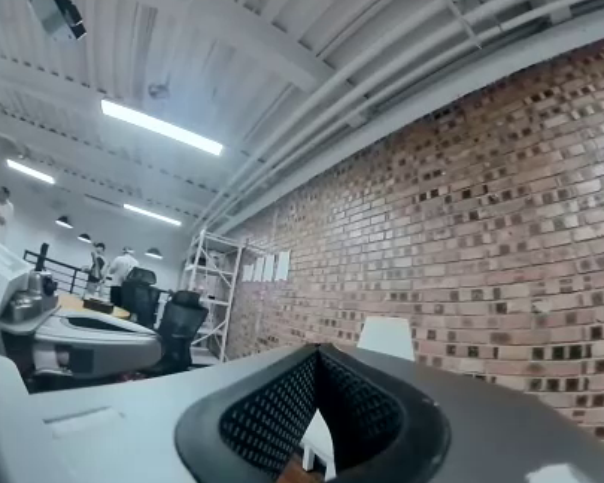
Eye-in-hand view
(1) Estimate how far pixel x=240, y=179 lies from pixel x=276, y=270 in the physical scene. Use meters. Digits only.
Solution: 1.55
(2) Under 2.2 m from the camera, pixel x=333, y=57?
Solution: yes
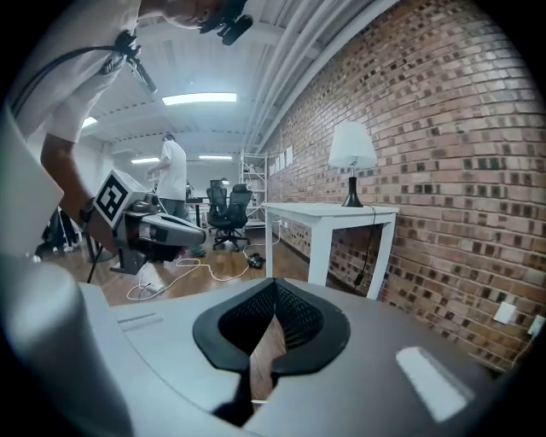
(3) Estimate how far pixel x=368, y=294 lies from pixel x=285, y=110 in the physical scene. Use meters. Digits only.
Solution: 2.80
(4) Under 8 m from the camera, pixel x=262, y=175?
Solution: yes
